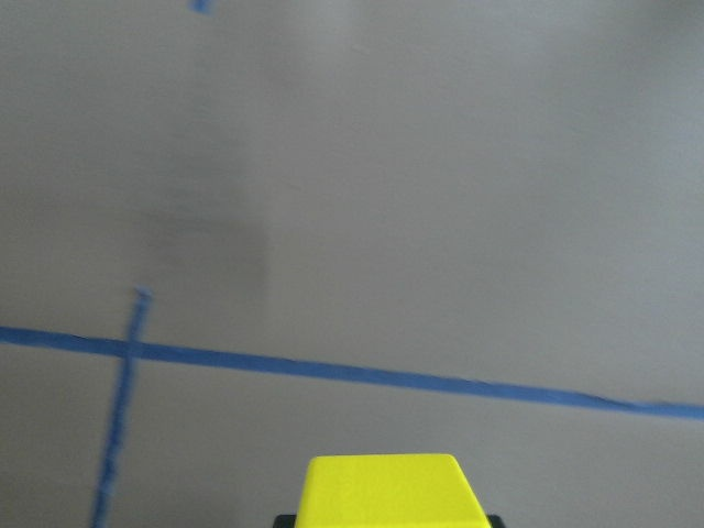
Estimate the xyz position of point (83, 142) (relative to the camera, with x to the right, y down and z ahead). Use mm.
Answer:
(-157, -73, 298)

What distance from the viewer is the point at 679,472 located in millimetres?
342

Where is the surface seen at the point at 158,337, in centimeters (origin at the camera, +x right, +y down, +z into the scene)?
(-11.4, 4.1, 30.2)

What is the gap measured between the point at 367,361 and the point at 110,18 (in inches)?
10.06

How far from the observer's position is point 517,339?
32.8cm

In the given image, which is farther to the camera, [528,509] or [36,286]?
[528,509]

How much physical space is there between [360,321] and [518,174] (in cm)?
13.9

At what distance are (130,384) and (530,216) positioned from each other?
267mm

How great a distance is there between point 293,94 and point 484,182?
0.431 feet

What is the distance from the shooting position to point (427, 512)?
0.446 ft

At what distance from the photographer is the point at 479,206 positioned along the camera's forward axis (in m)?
0.326

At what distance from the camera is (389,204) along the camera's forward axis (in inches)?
12.55

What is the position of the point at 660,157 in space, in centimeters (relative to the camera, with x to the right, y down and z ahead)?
(20.5, -7.3, 34.0)

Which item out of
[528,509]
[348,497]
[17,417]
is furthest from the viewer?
[528,509]

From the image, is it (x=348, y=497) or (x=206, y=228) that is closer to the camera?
(x=348, y=497)

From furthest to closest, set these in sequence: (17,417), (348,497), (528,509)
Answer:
(528,509), (17,417), (348,497)

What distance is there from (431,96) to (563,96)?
88 mm

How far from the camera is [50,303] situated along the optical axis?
295mm

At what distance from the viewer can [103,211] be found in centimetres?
29.9

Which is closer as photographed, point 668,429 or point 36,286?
point 36,286

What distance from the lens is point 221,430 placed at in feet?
1.004

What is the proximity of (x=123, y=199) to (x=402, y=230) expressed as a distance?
0.549 ft

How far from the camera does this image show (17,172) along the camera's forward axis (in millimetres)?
294
